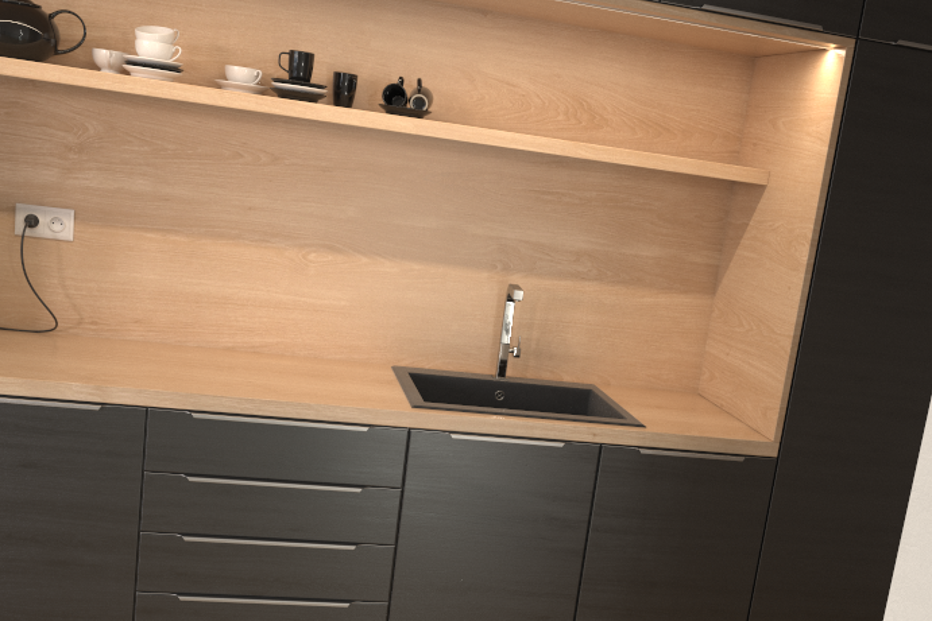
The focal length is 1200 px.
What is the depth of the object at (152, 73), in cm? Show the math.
Edges: (123, 67), (179, 76)
Real span: about 14.5 cm
Apparent span = sqrt((179 - 123)^2 + (76 - 67)^2) = 57 px
Distance from the camera = focal length * real span / apparent span = 1200 * 14.5 / 57 = 305.3 cm
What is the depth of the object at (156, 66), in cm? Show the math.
Edges: (123, 65), (182, 70)
Real span: about 14.9 cm
Apparent span = sqrt((182 - 123)^2 + (70 - 65)^2) = 59 px
Distance from the camera = focal length * real span / apparent span = 1200 * 14.9 / 59 = 303.1 cm
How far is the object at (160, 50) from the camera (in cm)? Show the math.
Edges: (135, 45), (180, 51)
Real span: about 11.4 cm
Apparent span = sqrt((180 - 135)^2 + (51 - 45)^2) = 45 px
Distance from the camera = focal length * real span / apparent span = 1200 * 11.4 / 45 = 304.0 cm
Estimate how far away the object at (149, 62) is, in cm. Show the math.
Edges: (124, 58), (182, 67)
Real span: about 14.8 cm
Apparent span = sqrt((182 - 124)^2 + (67 - 58)^2) = 59 px
Distance from the camera = focal length * real span / apparent span = 1200 * 14.8 / 59 = 301.0 cm
